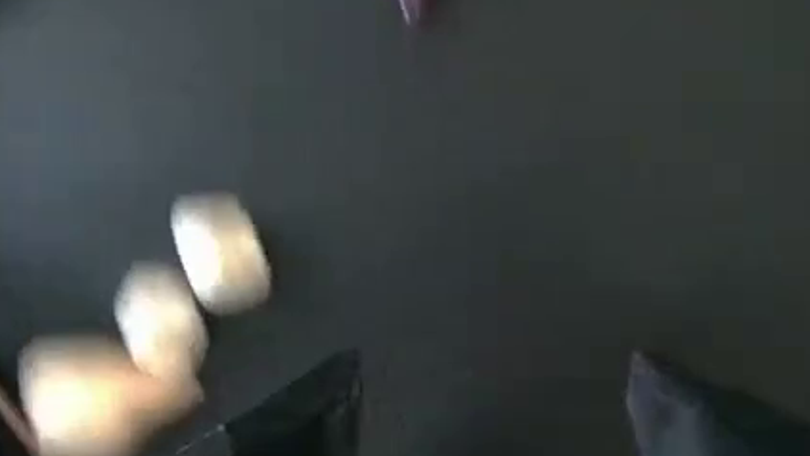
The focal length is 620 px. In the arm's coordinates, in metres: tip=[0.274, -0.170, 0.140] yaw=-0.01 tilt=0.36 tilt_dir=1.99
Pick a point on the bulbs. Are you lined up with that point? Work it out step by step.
Bulbs: at (221, 246)
Spot straight below the gripper: (523, 305)
Offset right in the picture ~ -0.129 m
Offset up in the picture ~ 0.026 m
Picture right, in the arm's axes = (cos(yaw), sin(yaw)) = (cos(-0.01), sin(-0.01)) = (1.000, -0.010)
Picture up, in the arm's axes = (-sin(yaw), cos(yaw)) = (0.010, 1.000)
Move = offset right * picture right + offset up * picture up = -0.129 * (1.000, -0.010) + 0.026 * (0.010, 1.000) = (-0.129, 0.027) m
Target = tip + move = (0.274, -0.170) + (-0.129, 0.027) = (0.145, -0.143) m
Distance to move = sqrt((-0.129)**2 + 0.027**2) = 0.132 m
Lined up (within 0.02 m)? 0.132 >= 0.02, so no
